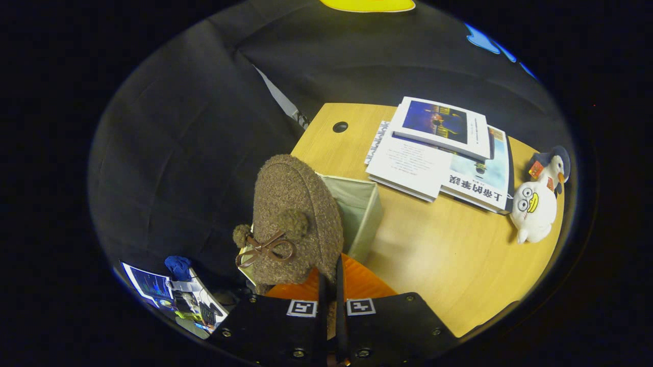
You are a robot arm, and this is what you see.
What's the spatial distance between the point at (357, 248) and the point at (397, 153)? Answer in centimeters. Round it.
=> 26
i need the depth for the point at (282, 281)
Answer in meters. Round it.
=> 0.10
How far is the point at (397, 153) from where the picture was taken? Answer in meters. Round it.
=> 0.36
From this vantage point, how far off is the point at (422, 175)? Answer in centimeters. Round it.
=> 32
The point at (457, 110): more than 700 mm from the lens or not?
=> No
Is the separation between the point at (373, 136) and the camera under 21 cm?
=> No
